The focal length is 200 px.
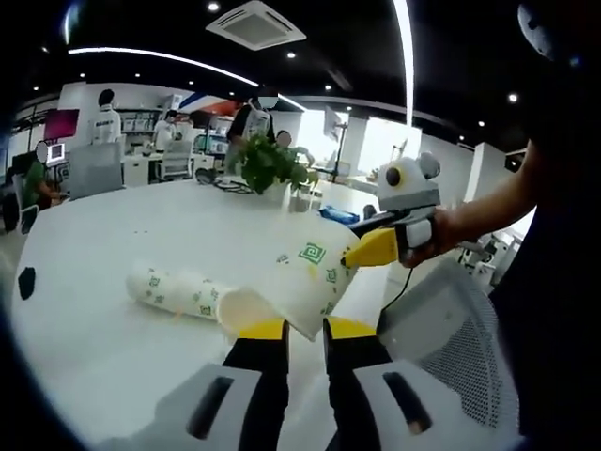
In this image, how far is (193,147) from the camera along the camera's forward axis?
3.481 metres

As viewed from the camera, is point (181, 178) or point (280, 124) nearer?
point (181, 178)

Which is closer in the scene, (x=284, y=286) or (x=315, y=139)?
(x=284, y=286)

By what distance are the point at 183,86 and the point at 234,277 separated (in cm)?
602.2

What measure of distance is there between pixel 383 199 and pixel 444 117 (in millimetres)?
4958

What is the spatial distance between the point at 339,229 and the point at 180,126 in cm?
552.0

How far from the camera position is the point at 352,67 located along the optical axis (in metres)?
2.988

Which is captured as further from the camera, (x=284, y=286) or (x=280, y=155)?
(x=280, y=155)

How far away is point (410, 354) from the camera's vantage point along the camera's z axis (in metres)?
0.240

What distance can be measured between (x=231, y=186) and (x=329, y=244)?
106.3cm

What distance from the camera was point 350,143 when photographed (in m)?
5.543

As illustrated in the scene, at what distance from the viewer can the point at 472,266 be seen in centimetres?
236.7

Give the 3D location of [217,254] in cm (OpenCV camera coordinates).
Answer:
(-21.1, 6.9, 44.1)

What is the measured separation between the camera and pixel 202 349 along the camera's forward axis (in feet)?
0.681

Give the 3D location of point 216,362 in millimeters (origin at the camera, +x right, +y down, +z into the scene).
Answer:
(-117, 180, 196)

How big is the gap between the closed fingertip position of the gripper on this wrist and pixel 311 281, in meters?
0.016

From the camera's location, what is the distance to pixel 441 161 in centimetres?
433.4

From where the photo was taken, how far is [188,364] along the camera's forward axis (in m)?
0.177

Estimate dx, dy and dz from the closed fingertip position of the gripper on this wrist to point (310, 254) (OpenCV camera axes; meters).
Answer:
(0.006, -0.030, 0.017)

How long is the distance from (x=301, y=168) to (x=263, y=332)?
2.597ft

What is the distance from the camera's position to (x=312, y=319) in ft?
0.402

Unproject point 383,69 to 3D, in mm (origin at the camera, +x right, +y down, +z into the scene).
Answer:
(1491, -2975, 2704)

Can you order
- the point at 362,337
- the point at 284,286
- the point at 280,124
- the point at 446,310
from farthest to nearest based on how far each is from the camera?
the point at 280,124, the point at 446,310, the point at 284,286, the point at 362,337

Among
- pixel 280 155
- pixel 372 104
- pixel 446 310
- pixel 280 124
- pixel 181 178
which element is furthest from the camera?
pixel 280 124

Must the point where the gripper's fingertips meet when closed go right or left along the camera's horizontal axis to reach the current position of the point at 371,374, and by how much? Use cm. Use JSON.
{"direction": "right", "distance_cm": 2.6}

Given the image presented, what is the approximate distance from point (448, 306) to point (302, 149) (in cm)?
80.3

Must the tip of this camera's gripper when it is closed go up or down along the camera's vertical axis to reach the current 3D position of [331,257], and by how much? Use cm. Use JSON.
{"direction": "up", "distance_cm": 2.7}
